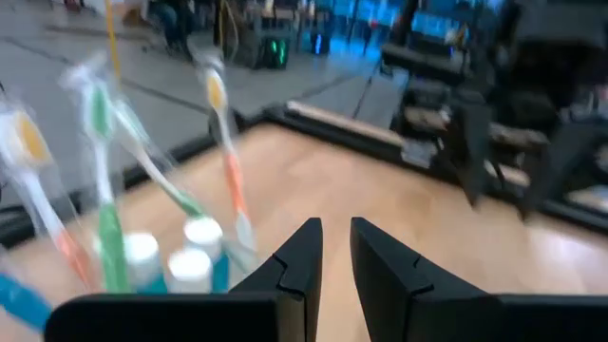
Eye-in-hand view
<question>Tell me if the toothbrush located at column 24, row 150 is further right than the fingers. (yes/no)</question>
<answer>no</answer>
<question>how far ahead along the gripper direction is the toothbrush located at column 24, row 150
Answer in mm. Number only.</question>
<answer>48</answer>
